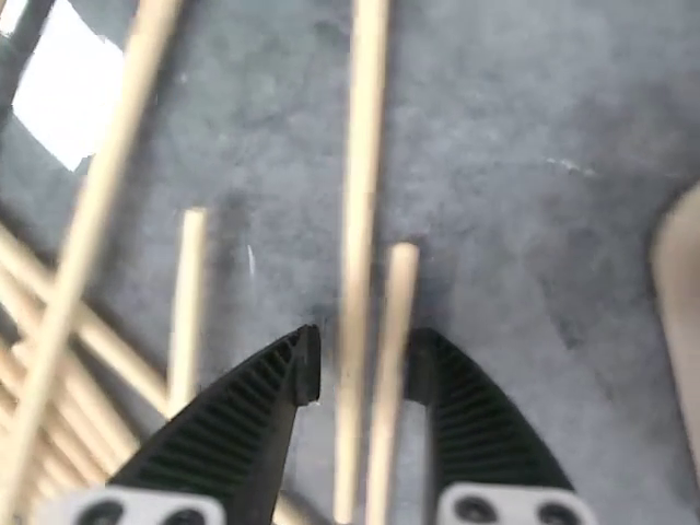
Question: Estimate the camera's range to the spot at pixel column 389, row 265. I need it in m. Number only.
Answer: 0.116

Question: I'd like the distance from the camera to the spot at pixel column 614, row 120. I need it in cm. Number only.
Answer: 10.3

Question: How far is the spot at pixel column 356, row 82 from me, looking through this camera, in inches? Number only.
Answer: 3.9

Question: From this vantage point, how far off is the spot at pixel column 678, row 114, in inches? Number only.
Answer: 4.0

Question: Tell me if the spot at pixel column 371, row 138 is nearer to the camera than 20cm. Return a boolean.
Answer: true

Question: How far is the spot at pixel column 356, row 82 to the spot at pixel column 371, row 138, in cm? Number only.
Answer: 1.1

